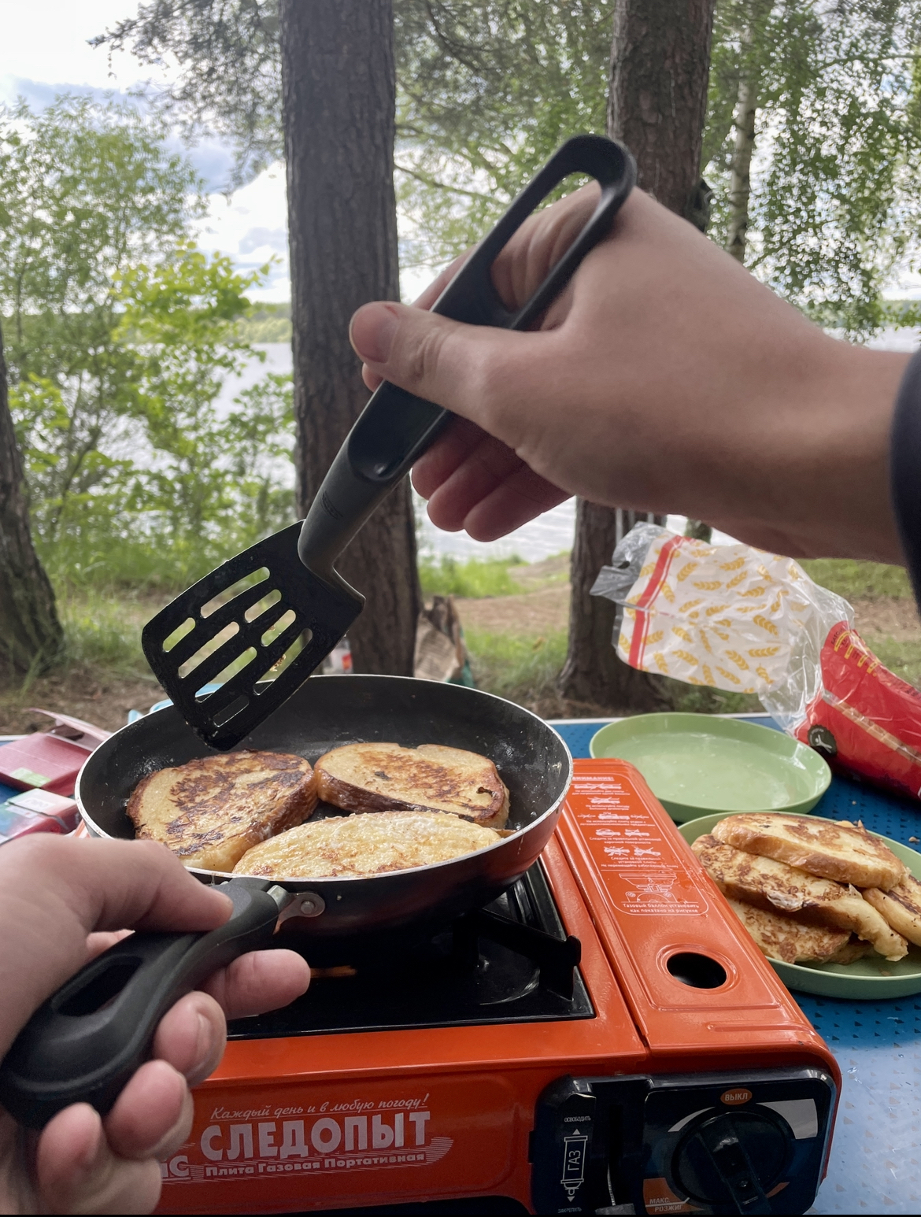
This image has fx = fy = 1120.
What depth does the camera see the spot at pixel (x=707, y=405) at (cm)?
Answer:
Roughly 38 cm from the viewpoint.
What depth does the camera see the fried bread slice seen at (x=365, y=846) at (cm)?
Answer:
Roughly 46 cm from the viewpoint.
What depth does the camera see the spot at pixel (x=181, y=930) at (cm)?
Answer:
Roughly 35 cm from the viewpoint.
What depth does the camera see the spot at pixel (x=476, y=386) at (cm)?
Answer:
Roughly 41 cm from the viewpoint.
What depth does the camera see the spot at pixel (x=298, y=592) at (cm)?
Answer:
Roughly 51 cm from the viewpoint.
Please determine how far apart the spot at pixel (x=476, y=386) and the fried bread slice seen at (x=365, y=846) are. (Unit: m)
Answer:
I'd say 0.19 m.
